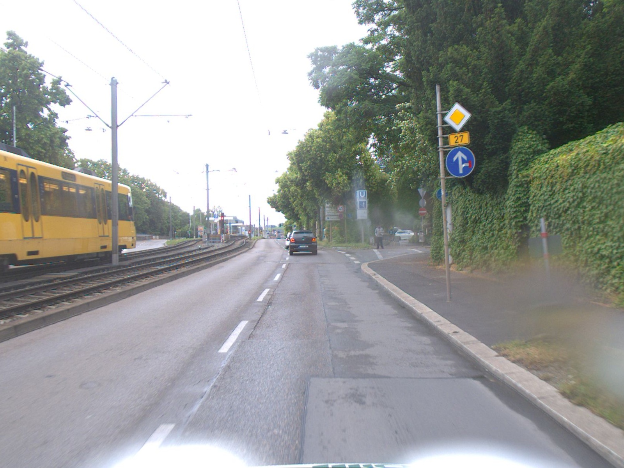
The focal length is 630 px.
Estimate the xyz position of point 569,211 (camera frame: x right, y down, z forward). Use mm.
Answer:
(5288, -433, 12800)

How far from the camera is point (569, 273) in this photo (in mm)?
12998

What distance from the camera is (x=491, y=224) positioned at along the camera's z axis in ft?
58.3

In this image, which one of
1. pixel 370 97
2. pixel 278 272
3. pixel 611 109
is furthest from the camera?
pixel 370 97

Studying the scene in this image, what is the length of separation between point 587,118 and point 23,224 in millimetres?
15703

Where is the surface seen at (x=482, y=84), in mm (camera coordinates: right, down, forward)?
(4286, -3597, 15735)

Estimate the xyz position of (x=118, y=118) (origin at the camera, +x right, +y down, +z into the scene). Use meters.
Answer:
(-8.01, -4.55, 26.27)

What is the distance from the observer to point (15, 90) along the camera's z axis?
161ft

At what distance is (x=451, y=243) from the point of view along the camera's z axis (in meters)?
21.6

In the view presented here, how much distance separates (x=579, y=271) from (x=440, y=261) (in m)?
10.6

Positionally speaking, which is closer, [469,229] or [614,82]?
[614,82]

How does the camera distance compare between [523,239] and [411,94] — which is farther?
[411,94]

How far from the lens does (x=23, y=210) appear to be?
19.1m

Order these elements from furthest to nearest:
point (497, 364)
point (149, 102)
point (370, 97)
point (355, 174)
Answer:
point (355, 174) → point (370, 97) → point (149, 102) → point (497, 364)

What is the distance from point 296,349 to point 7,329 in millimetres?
4331

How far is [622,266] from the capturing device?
34.9 feet

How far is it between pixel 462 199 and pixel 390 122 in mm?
8925

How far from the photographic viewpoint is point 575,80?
1464 cm

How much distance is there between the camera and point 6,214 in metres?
18.2

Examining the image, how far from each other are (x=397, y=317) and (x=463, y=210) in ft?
30.4

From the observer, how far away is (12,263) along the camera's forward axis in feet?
60.2

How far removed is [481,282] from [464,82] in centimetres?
486

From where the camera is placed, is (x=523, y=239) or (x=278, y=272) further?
(x=278, y=272)
